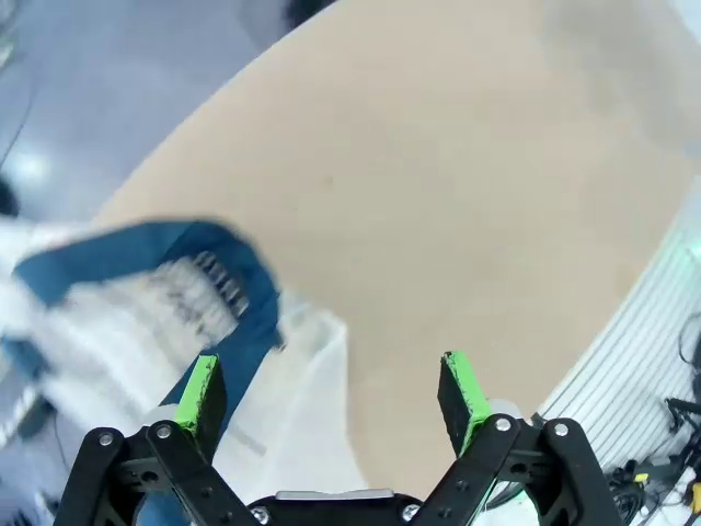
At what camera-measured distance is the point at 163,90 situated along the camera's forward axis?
4.420 feet

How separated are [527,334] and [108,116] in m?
1.66

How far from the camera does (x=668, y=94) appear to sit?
1.603 feet

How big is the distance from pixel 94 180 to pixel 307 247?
134.4cm

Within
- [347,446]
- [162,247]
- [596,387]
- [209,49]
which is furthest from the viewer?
[209,49]

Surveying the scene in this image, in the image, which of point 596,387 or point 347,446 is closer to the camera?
point 347,446

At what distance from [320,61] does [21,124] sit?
1779mm

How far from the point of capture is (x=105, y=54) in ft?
4.38

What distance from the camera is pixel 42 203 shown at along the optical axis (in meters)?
1.32

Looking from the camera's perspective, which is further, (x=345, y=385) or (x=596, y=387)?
(x=596, y=387)

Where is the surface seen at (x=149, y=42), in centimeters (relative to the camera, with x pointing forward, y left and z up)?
(134.5, 85.5, 96.6)

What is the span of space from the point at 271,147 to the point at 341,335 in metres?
0.24

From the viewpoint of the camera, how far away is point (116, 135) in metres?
1.34

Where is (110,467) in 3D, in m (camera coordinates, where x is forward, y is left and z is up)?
(0.076, 0.059, -0.049)

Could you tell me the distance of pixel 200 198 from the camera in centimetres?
46.0

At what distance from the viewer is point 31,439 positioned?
127.4cm

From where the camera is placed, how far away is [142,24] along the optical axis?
4.407ft

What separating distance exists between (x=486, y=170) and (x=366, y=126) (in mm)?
163

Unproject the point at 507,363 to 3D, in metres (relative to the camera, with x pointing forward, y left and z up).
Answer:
(0.474, -0.203, -0.122)

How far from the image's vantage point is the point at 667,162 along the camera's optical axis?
488mm

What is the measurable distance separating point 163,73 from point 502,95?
4.622 ft

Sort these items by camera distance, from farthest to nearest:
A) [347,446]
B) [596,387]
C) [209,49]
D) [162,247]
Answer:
[209,49] → [596,387] → [347,446] → [162,247]
